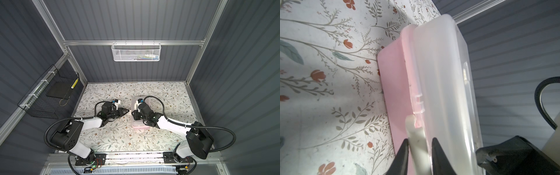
- Compute the distance along the gripper's forward axis from the finger tips to the frosted lid seen at (440,76).
Options: 4.5 cm | 6.6 cm | 2.1 cm | 3.1 cm
- 4.5 cm
- Which vertical way does the arm shift, in its camera's picture, to aim straight at the frosted lid seen at (440,76)?
Options: down | up
- up
- So is the frosted lid seen at (440,76) left of the fingers, or right of them?
Options: left | right
- right
